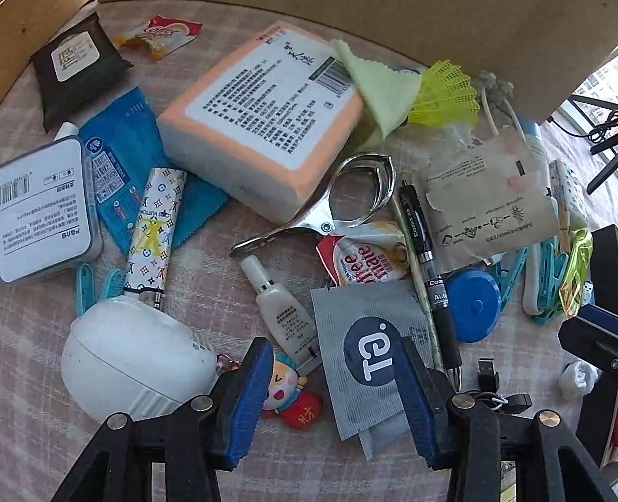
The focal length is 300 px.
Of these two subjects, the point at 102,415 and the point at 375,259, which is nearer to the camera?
the point at 102,415

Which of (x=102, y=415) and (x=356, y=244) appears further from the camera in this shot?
(x=356, y=244)

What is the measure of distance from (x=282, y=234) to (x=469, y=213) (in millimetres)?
105

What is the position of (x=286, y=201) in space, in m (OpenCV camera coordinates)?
(-0.010, -0.021, 0.130)

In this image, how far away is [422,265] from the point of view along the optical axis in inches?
6.66

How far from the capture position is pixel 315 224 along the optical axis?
15.4 cm

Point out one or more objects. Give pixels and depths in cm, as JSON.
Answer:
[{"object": "grey sachet", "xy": [372, 358], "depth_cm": 14.2}]

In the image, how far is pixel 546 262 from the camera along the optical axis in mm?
186

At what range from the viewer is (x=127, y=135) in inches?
6.02

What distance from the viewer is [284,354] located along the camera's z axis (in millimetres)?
145

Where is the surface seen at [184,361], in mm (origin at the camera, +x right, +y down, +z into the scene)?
(-46, 40, 98)

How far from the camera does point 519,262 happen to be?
0.586 ft

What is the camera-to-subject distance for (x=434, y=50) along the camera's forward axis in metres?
0.225

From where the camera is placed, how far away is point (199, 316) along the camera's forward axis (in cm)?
14.4

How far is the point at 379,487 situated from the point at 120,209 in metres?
0.222

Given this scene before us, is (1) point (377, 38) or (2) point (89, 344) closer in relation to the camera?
(2) point (89, 344)

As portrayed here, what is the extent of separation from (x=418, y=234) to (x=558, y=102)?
266 millimetres

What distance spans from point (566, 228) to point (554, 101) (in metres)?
0.154
